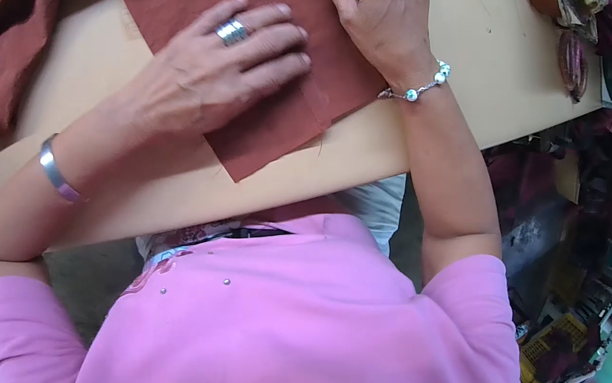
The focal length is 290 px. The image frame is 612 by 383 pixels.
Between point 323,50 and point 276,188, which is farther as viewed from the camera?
point 276,188

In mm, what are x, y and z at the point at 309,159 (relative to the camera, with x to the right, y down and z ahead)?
(3, -26, 241)

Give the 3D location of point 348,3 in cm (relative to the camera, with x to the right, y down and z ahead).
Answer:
(3.4, -13.1, 17.6)

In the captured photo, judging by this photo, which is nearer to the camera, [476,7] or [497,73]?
[476,7]

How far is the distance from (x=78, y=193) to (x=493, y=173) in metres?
0.870

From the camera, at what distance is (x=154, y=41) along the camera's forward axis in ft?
0.593

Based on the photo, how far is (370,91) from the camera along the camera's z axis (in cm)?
23.3

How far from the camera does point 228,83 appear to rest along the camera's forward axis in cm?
16.8

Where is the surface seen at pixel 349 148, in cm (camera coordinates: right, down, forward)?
(3.8, -3.6, 24.7)

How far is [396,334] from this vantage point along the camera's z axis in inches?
6.89

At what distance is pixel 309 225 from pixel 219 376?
17.4 cm

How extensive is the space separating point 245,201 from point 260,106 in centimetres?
7.9

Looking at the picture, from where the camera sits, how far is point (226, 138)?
22.0 cm

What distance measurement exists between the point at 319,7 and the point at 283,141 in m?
0.114

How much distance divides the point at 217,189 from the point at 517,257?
2.015m

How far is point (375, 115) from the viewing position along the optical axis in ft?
0.792

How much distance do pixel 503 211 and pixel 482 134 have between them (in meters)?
0.626

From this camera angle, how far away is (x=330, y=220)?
0.303m

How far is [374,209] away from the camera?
1.338 feet

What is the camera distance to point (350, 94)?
0.229m
